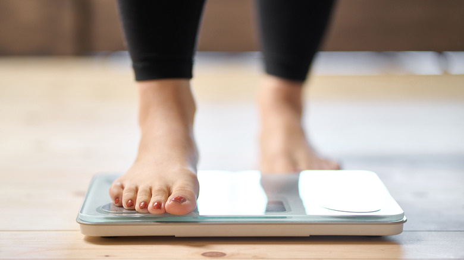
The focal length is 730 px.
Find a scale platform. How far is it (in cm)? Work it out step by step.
Position in the image: (257, 206)
Endpoints: (79, 213), (395, 201)
Apparent size = sqrt((395 - 79)^2 + (213 - 201)^2) = 316 px
Real size: about 29.5 cm
Depth = focal length * real size / apparent size = 730 * 29.5 / 316 = 68.1 cm
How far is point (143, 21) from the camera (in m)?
0.754
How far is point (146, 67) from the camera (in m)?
0.769
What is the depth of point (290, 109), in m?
0.915
